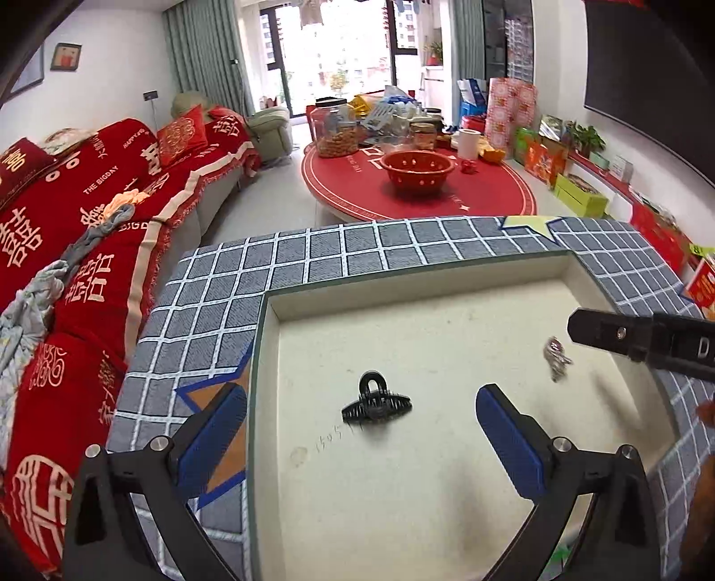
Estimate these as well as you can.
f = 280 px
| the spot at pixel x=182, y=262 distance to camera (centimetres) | 31 |
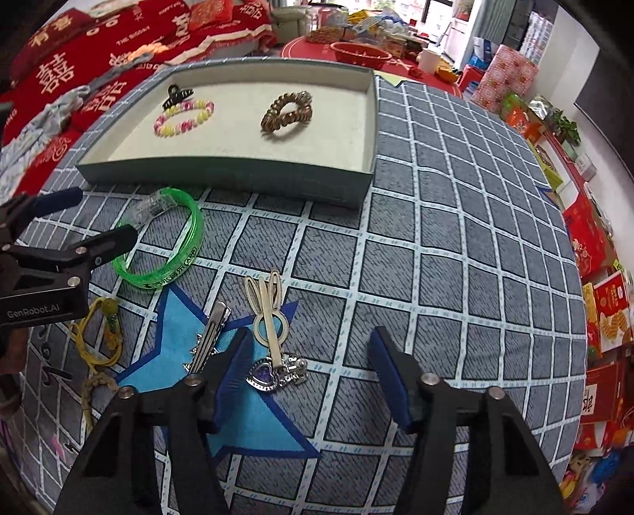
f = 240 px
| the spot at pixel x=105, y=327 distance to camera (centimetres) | 11 |
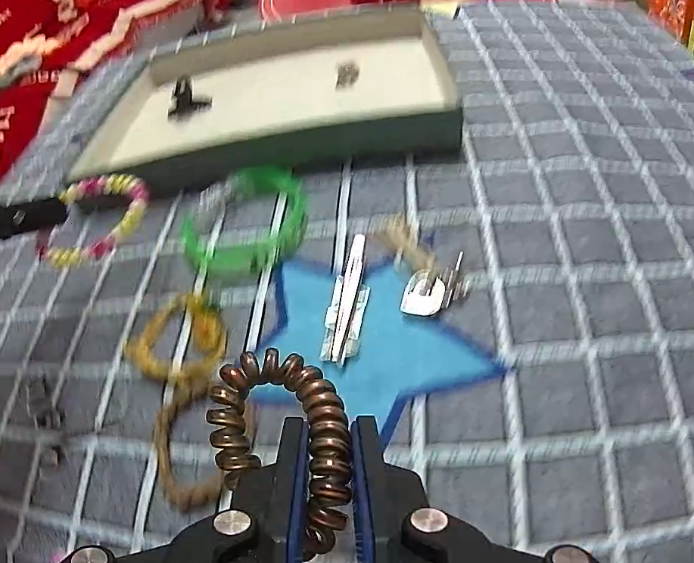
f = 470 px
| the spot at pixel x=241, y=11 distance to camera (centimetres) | 227 |
